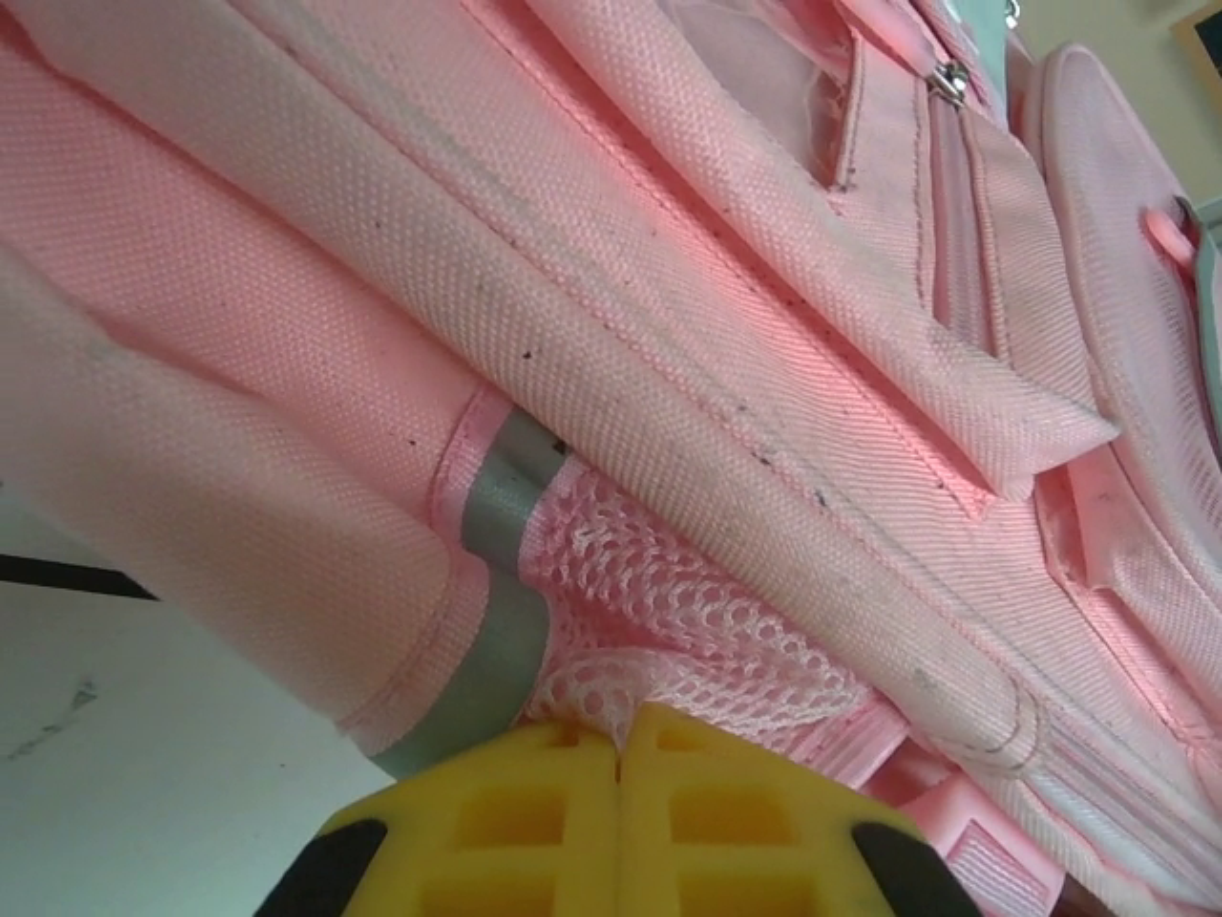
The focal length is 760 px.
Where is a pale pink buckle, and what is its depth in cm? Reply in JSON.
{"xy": [978, 864], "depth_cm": 12.4}
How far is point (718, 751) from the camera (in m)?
0.076
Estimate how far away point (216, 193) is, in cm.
7.5
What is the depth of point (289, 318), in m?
0.078
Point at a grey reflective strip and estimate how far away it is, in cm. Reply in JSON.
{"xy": [524, 459], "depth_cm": 8.5}
